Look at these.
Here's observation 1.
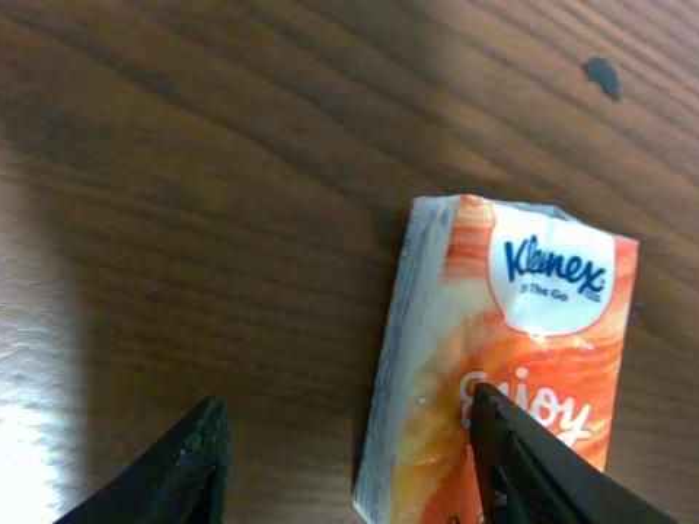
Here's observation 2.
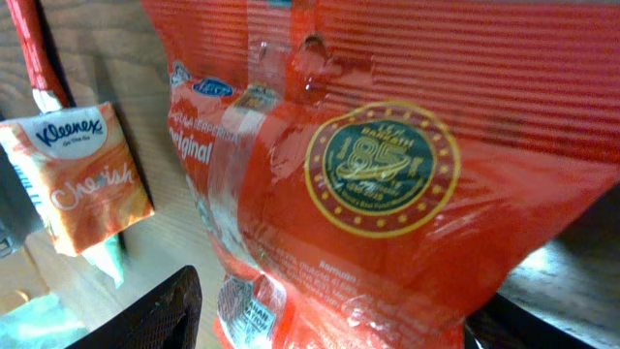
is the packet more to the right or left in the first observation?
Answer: Right
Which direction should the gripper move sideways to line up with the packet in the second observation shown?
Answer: Left
